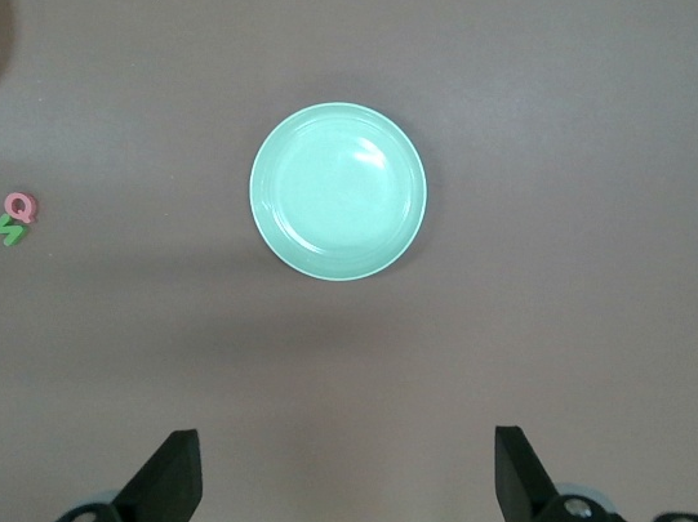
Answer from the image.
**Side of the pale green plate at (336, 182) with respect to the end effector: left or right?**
left

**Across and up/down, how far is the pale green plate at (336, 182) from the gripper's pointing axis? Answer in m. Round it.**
0.04 left, then 0.09 up

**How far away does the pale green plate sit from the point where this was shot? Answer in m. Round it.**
0.58

